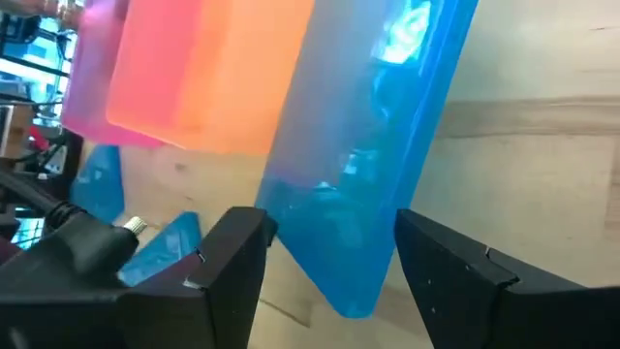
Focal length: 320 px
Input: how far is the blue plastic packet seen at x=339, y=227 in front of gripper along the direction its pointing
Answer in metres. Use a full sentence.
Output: The blue plastic packet seen at x=339, y=227 lies ahead of the gripper tips, along the gripper axis, by 0.008 m.
